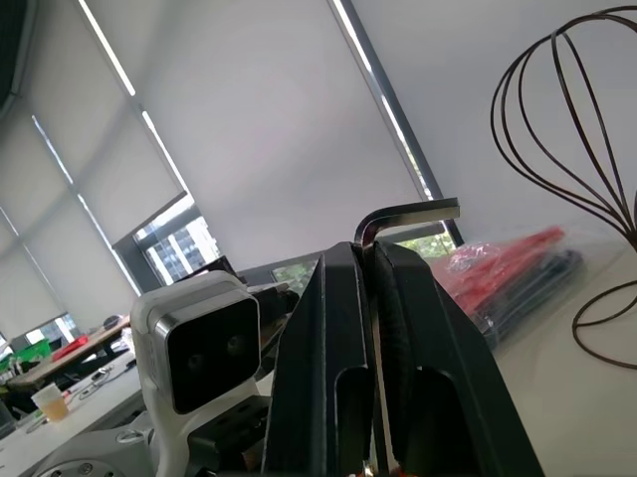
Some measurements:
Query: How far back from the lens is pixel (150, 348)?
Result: Around 153 millimeters
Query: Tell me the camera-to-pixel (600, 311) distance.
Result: Around 418 millimeters
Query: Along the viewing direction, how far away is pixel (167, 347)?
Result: Around 145 millimeters
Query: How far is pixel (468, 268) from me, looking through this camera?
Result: Around 521 millimeters
